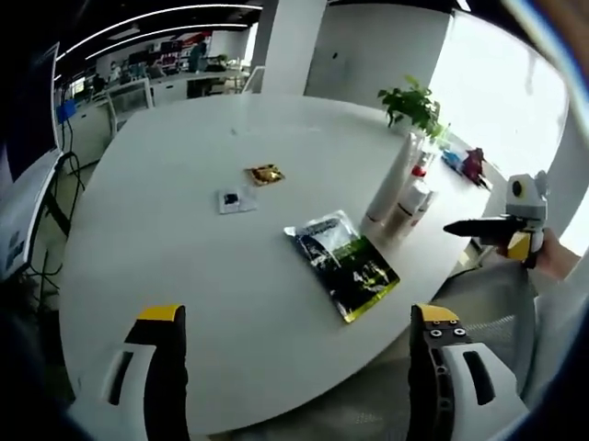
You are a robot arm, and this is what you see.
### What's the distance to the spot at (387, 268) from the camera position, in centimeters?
Roughly 27.3 centimeters.

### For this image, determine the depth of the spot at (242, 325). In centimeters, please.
Roughly 18.7 centimeters.

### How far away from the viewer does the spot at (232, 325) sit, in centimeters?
Roughly 18.4 centimeters.

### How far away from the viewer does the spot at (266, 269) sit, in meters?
Roughly 0.243 meters.

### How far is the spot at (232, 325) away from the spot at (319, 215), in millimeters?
Roughly 220 millimeters.

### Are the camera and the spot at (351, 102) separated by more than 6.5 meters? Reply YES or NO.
NO.

